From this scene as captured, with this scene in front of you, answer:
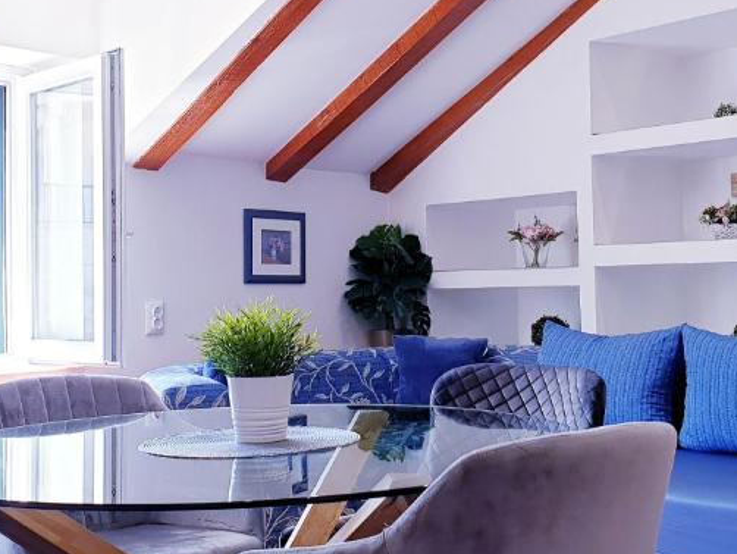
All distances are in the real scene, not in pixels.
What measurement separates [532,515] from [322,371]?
3053 millimetres

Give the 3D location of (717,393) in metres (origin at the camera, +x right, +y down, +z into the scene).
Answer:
(1.14, 0.38, 3.70)

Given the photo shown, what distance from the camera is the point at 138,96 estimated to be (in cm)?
461

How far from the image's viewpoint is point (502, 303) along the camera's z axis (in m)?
5.71

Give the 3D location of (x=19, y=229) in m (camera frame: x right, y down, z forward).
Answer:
(-1.40, -0.19, 4.67)

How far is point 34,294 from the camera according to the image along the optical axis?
4537 millimetres

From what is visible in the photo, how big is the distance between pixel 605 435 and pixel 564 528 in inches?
5.8

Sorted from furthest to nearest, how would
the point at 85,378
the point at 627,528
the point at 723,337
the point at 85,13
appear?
the point at 85,13, the point at 723,337, the point at 85,378, the point at 627,528

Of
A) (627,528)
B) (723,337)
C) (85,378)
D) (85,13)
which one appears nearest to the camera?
(627,528)

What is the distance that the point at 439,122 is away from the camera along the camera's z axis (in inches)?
214

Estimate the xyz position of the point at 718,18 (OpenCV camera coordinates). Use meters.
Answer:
(1.36, -1.01, 4.35)

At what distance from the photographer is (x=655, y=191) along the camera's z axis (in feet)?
16.2

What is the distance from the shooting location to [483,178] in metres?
5.33

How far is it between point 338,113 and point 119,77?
3.55 ft

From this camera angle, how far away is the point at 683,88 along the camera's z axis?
5.05 metres

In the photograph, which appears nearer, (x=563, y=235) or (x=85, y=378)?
(x=85, y=378)

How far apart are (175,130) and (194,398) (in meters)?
1.29

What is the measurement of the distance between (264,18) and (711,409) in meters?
2.09

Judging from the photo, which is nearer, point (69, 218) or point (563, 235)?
point (69, 218)

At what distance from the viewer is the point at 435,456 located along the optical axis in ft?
7.12

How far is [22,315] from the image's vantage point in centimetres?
469

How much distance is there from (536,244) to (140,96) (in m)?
1.93

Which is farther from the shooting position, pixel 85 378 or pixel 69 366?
pixel 69 366
